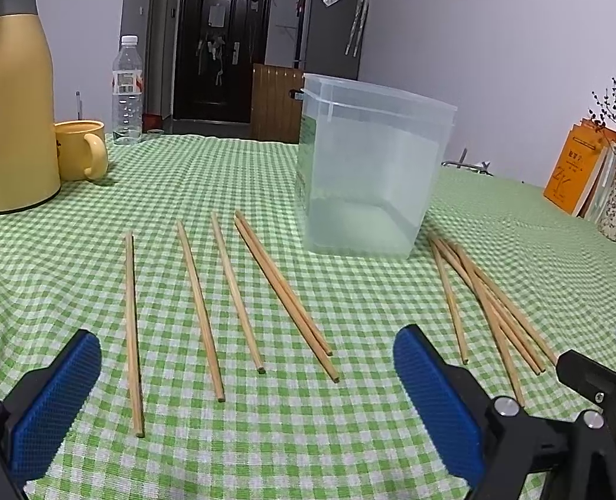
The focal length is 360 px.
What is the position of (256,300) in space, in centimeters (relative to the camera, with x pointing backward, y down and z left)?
(-29.9, 4.3, 4.2)

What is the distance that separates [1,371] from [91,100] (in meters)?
2.831

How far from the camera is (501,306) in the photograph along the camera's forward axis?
34.5 centimetres

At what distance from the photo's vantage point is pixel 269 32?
4.123 meters

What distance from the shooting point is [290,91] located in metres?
1.348

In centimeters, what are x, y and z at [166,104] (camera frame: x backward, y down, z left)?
(-409.5, -185.1, 174.8)

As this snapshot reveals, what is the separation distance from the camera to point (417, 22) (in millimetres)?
1874

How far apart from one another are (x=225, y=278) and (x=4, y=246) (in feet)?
0.792

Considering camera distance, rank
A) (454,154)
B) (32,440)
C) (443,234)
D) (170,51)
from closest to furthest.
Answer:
(32,440), (443,234), (454,154), (170,51)

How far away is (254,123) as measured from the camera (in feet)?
4.487

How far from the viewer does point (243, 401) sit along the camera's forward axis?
209 mm

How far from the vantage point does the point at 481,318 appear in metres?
0.327

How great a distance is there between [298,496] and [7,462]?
0.499 ft

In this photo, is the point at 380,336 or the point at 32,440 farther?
the point at 380,336

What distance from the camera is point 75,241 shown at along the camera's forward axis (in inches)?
12.50

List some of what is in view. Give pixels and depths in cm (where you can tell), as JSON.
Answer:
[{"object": "yellow mug", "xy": [82, 150], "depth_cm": 43.4}, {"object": "clear water bottle", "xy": [127, 91]}, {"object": "tall yellow jug", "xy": [8, 97], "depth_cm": 27.8}]

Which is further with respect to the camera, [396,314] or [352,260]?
[352,260]

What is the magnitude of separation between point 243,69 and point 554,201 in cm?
439.5
